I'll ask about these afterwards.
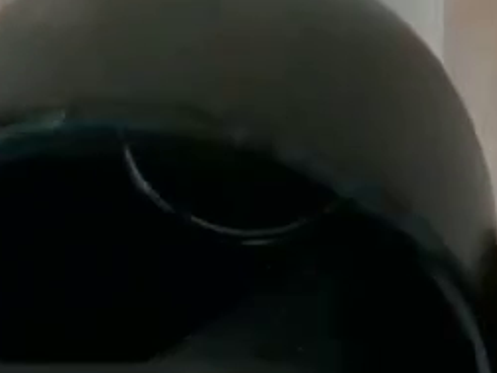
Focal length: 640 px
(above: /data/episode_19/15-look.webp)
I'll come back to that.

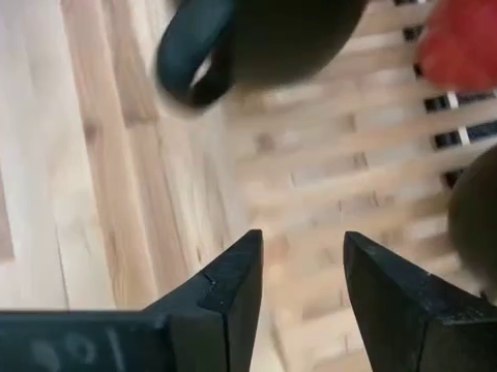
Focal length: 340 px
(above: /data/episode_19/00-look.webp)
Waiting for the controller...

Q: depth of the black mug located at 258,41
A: ~15.3 cm
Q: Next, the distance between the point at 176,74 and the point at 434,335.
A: ~13.6 cm
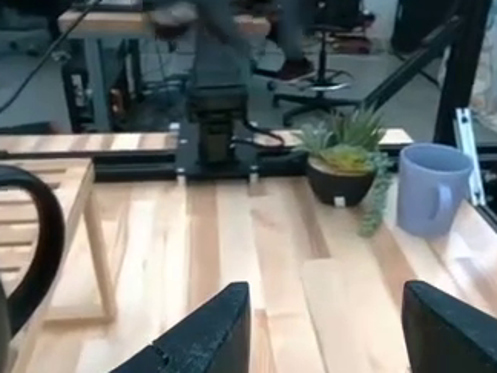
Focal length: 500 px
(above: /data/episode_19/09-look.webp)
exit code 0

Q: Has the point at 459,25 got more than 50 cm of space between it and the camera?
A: Yep
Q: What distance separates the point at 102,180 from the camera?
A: ~78.0 cm
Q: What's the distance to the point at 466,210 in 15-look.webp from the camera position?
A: ~9.0 cm
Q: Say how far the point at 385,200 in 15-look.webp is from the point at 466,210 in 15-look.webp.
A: ~1.9 cm
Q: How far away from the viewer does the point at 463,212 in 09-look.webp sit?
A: ~71.0 cm
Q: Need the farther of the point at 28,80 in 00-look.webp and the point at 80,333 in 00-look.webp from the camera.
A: The point at 28,80 in 00-look.webp
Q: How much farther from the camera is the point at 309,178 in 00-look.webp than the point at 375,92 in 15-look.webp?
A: 30.3 cm
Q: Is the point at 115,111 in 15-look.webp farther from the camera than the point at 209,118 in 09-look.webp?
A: Nope
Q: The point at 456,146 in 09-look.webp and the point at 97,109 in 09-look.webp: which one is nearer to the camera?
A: The point at 456,146 in 09-look.webp
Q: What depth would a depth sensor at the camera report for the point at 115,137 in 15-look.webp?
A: ~7.4 cm
